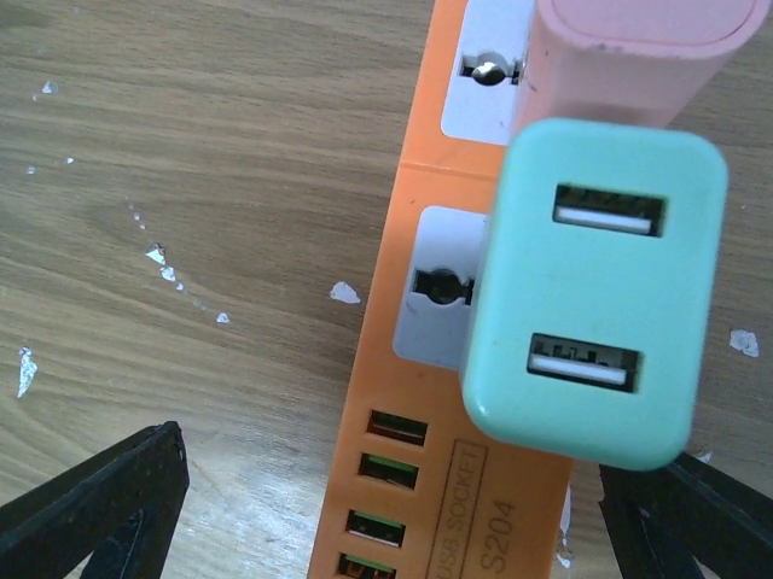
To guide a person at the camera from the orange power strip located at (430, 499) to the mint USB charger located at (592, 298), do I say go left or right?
Right
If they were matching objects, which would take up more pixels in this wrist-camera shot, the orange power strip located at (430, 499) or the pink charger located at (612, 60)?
The pink charger
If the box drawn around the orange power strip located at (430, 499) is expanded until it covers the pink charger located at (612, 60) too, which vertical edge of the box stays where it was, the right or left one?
Left
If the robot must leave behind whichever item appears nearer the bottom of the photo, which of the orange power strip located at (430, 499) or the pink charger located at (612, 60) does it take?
The pink charger
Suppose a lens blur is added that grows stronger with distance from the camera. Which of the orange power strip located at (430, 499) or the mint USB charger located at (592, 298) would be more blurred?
The orange power strip
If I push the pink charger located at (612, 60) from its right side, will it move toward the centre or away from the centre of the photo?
Toward the centre
